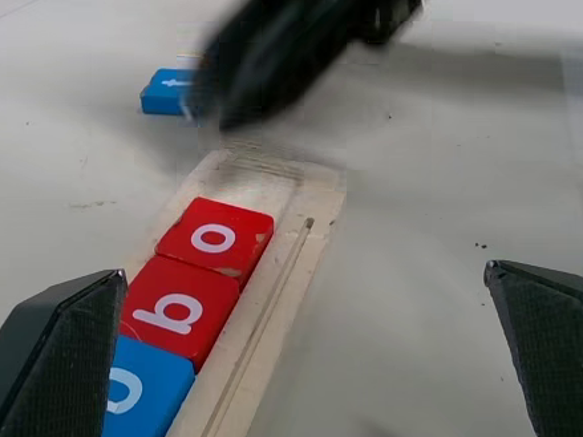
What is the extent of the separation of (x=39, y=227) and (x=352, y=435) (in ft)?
0.446

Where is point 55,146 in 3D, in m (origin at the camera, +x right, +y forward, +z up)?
(-0.106, 0.231, 0.032)

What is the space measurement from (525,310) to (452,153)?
6.07 inches

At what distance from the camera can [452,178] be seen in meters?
0.221

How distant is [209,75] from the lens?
20.4cm

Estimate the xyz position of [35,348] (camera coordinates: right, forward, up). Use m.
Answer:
(-0.033, 0.065, -0.017)

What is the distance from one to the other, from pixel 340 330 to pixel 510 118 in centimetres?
16.0

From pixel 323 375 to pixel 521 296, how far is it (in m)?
0.068

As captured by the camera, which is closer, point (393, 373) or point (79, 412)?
point (79, 412)

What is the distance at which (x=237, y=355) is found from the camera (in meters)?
0.144

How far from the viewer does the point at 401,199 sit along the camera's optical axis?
8.22 inches

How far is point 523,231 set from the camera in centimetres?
19.6

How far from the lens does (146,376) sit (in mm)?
128

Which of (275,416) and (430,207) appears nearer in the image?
(275,416)

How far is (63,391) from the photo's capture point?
6.9 centimetres

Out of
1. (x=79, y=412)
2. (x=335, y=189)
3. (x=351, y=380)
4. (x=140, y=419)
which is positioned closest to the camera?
(x=79, y=412)

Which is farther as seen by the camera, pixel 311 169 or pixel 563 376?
pixel 311 169

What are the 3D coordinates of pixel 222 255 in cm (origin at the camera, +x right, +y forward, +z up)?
(-2.1, 16.1, -1.2)

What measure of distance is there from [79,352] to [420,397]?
0.319ft

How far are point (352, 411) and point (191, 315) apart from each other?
0.051m

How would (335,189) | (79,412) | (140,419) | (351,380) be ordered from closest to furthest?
(79,412) → (140,419) → (351,380) → (335,189)

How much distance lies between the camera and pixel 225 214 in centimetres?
17.5

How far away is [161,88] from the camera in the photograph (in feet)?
0.820
